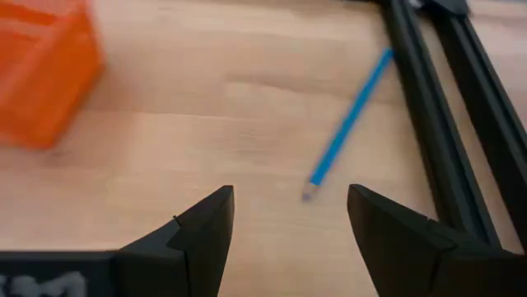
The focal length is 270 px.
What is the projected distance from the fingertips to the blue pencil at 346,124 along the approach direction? 116 mm
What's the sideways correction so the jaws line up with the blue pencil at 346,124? 56 mm right
